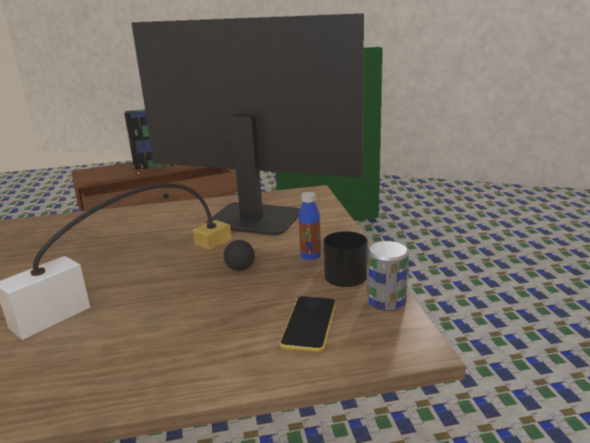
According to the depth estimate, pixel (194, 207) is 146.6 cm from the camera.
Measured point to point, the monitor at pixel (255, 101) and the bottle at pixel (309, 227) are 34.8 cm apart.
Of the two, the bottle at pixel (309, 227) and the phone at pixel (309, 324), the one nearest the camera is the phone.
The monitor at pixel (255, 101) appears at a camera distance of 122.9 cm.
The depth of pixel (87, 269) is 113.9 cm.
